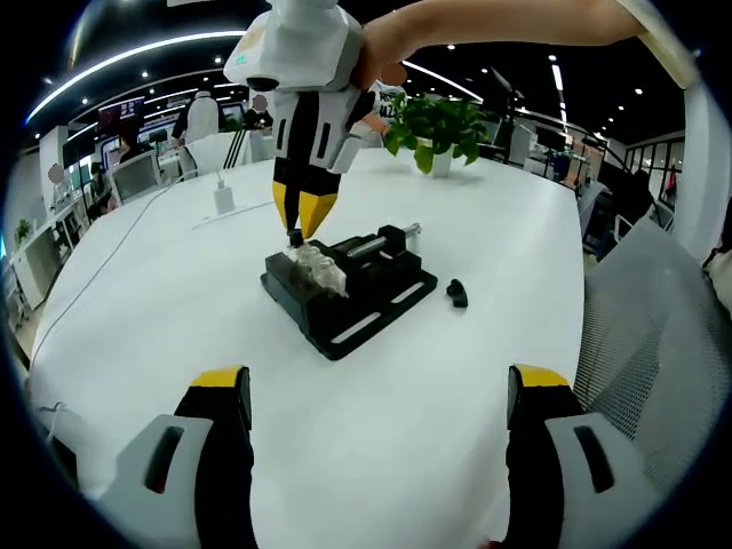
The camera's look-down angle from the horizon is 36°.
